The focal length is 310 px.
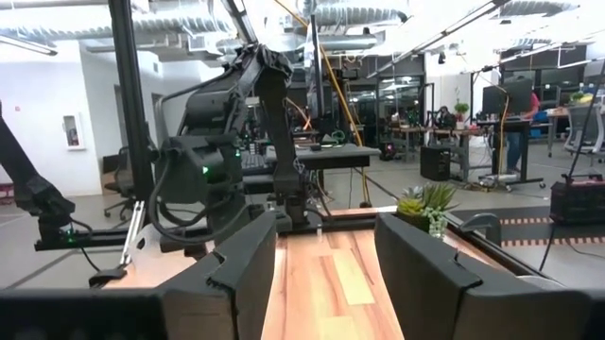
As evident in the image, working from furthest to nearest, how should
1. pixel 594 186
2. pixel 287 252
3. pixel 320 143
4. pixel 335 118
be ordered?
pixel 594 186
pixel 335 118
pixel 320 143
pixel 287 252

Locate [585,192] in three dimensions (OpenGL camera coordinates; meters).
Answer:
(2.424, -0.166, -2.593)

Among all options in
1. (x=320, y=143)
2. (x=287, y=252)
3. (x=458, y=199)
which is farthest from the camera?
(x=458, y=199)

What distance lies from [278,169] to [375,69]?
5.11 m

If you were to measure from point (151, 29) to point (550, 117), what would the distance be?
6.14 meters

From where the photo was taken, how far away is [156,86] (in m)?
4.98

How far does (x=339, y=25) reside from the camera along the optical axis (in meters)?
4.37

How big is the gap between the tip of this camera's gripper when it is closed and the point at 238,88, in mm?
377

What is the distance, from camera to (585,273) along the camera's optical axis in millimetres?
1999

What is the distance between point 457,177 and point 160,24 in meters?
4.62

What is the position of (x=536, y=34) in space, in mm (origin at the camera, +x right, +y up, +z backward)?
(3656, 2147, -4723)

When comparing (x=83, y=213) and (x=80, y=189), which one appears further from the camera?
(x=80, y=189)

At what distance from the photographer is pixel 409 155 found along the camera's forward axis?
18.167 ft

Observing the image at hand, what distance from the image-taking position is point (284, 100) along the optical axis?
63.8cm

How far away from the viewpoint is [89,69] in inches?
181.08

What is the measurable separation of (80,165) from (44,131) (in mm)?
661

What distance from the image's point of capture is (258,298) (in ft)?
0.26

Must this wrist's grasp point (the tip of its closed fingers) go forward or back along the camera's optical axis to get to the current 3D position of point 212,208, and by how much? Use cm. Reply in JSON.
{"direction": "forward", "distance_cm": 29.2}

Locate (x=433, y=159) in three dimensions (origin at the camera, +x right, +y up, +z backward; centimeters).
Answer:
(200.1, 20.4, -463.0)

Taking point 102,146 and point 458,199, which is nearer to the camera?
point 458,199

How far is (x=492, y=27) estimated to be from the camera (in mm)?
4822

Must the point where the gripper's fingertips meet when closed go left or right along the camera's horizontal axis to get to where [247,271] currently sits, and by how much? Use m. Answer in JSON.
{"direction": "left", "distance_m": 0.022}

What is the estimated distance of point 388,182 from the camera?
4.55 m

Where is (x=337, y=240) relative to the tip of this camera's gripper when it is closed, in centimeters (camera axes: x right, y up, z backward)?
(7.4, -13.7, -59.7)

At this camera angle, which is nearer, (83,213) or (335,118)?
(335,118)

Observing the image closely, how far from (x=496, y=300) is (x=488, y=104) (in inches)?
184.05

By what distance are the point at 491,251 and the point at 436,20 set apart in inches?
191.11
